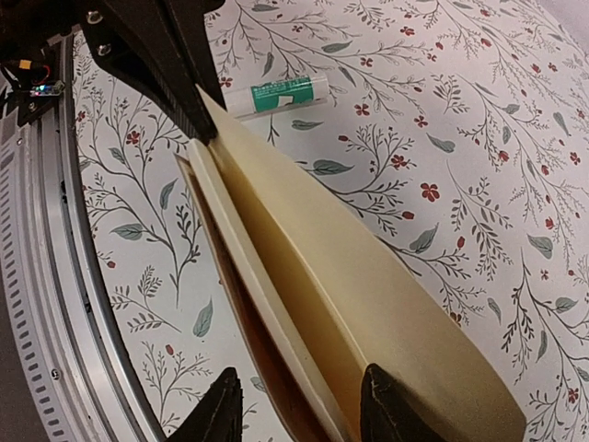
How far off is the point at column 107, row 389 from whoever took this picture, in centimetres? The point at column 107, row 389 sits about 20.1 cm away.
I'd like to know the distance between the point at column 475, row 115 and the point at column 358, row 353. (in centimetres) Looks like 27.0 cm.
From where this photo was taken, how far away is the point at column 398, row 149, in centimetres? 25.1 cm.
